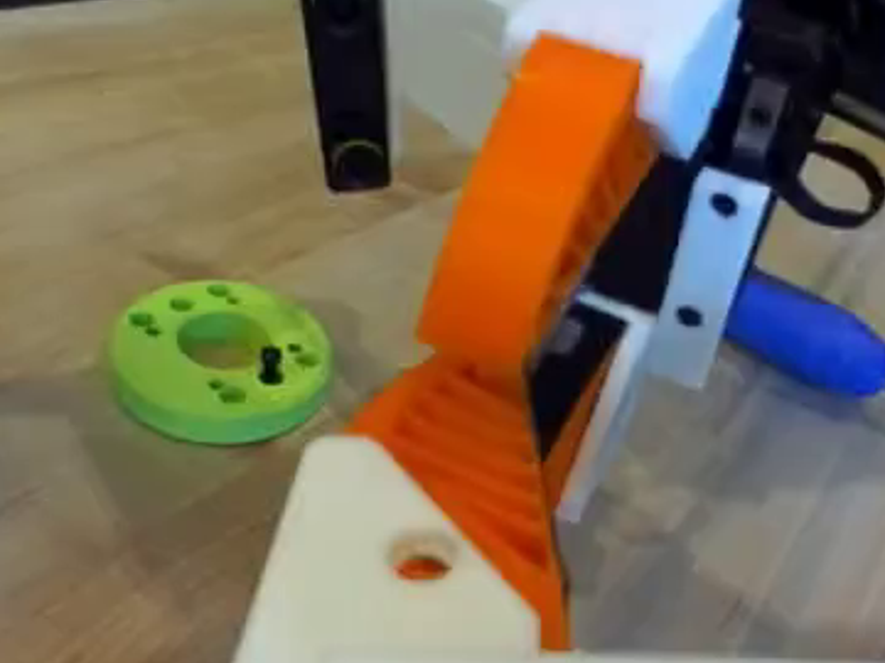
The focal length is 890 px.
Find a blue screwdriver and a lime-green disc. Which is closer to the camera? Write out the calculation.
Blue screwdriver: at (790, 325), depth: about 48.9 cm
Lime-green disc: at (222, 349), depth: about 38.9 cm
Comparison: 38.9 < 48.9
Closer to the camera: lime-green disc
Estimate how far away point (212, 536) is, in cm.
32.2
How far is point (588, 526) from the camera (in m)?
0.375
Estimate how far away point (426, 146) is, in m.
0.613
